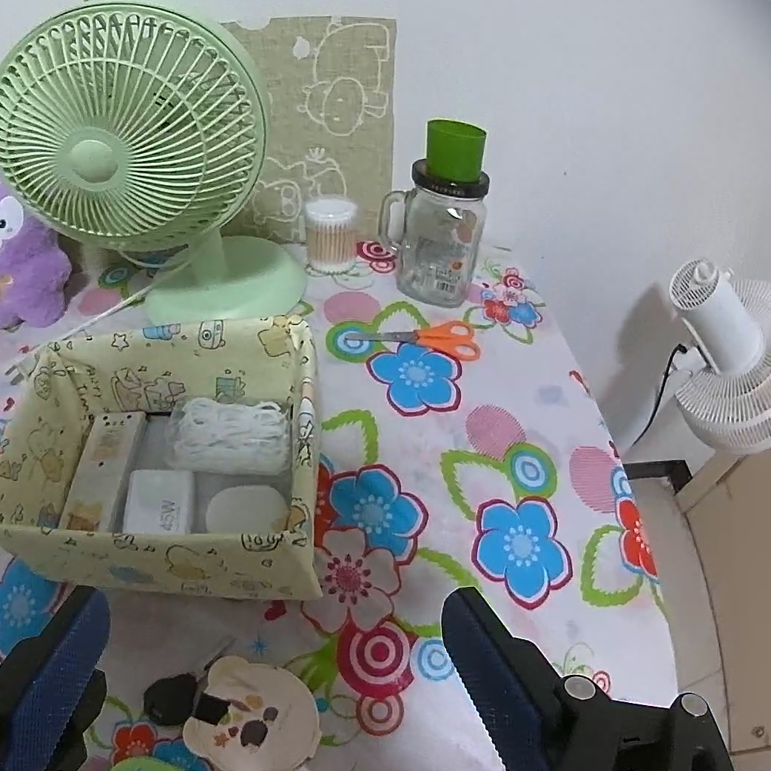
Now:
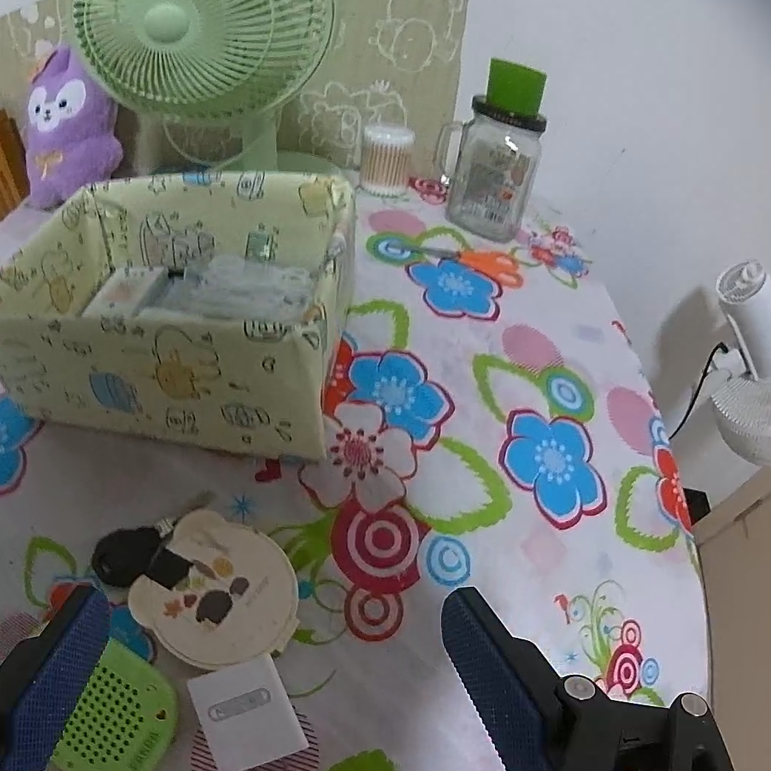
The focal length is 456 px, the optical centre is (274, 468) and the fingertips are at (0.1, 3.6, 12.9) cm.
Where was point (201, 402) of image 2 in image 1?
[211, 580]
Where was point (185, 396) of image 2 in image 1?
[197, 578]
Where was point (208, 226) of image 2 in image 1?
[176, 374]
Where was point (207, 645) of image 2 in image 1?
[254, 763]
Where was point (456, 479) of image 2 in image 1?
[435, 585]
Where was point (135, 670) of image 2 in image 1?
out of view
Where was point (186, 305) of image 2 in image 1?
[171, 464]
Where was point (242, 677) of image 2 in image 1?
out of view
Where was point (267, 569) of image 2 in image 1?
[290, 697]
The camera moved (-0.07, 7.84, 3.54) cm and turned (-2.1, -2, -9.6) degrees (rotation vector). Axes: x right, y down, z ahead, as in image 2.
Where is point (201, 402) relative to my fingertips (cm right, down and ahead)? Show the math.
Match in image 1: (211, 580)
Lens distortion: small
Corrected for the turn = (211, 580) rotated by (2.1, 2, 9.6) degrees = (211, 551)
Shift in y = 551 − 402 = 149 px
Pixels from centre = 551 − 468 = 83 px
Depth = (focal length × move down − pixels from centre × move ahead) ÷ shift = (456 × 7.84 − 83 × 3.54) ÷ 149 = (3575.04 − 293.82) ÷ 149 = 3281.22 ÷ 149 = 22.0 cm
Right of the camera = (x − centre x) × depth ÷ focal length = (201 − 274) × 22.0 ÷ 456 = -3.5 cm
Down from the camera = (y − centre y) × depth ÷ focal length = (402 − 468) × 22.0 ÷ 456 = -3.2 cm
From the fingertips = (right, down, depth) − fingertips = (-3.5, -3.2, 22.0) − (0.1, 3.6, 12.9) = (-3.6, -6.8, 9.1) cm
Between the fingers? no
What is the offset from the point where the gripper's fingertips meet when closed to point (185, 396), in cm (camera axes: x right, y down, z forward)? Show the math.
Match in image 1: (197, 578)
Lens distortion: small
Corrected for the turn = (197, 578) rotated by (2.1, 2, 9.6) degrees = (198, 547)
Shift in y = 547 − 396 = 151 px
Pixels from centre = 547 − 468 = 79 px
Depth = (focal length × move down − pixels from centre × move ahead) ÷ shift = (456 × 7.84 − 79 × 3.54) ÷ 151 = (3575.04 − 279.66) ÷ 151 = 3295.38 ÷ 151 = 21.8 cm
Right of the camera = (x − centre x) × depth ÷ focal length = (185 − 274) × 21.8 ÷ 456 = -4.3 cm
Down from the camera = (y − centre y) × depth ÷ focal length = (396 − 468) × 21.8 ÷ 456 = -3.4 cm
From the fingertips = (right, down, depth) − fingertips = (-4.3, -3.4, 21.8) − (0.1, 3.6, 12.9) = (-4.4, -7.0, 8.9) cm
Between the fingers? no
